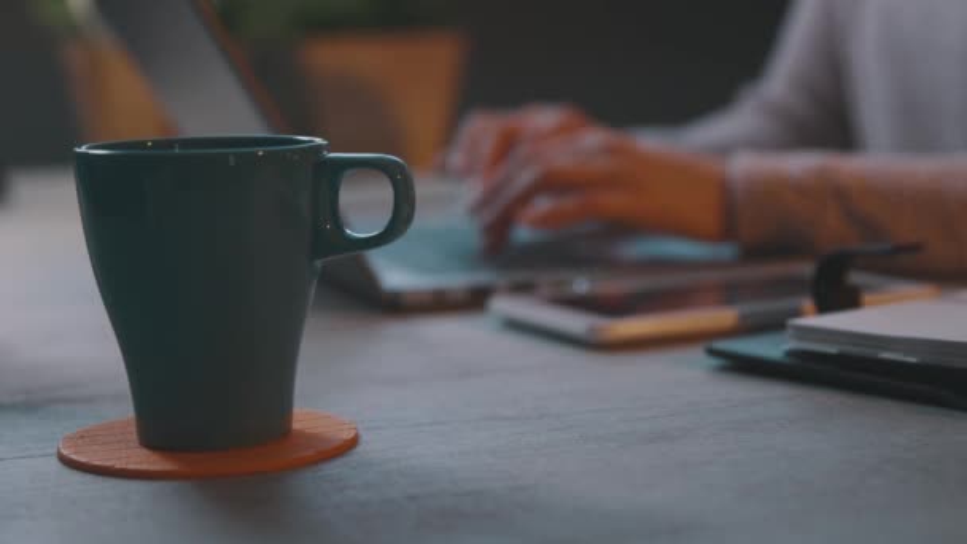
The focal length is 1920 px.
**Please tell me whether pixel [675, 209] or the orange cork coaster at [201, 465] is farther from the camera. Tell me briefly.**
The farther one is pixel [675, 209].

**Please tell me whether the tablet device at [683, 304] or pixel [536, 170] is farther from the camera. Tell me briefly.**
The farther one is pixel [536, 170].

**how far away is pixel [166, 170] from the camera in this shot
Use mm. No need to be exact. Tell me briefly.**
The camera is 638 mm from pixel [166, 170].

**What's the camera depth reading for the dark teal mug at [218, 272] (mm)? No need to be exact. Tell me briefly.**
That's 649 mm.

**From where this photo was taken, how far away is the mug rim at [207, 150] (mm)? No need to be exact. Tell me briefly.**
It's 643 mm away.

**Compute the depth of pixel [310, 191] in camera coordinates. Use mm. No need to be exact. Tell me briefly.**
Looks like 664 mm.

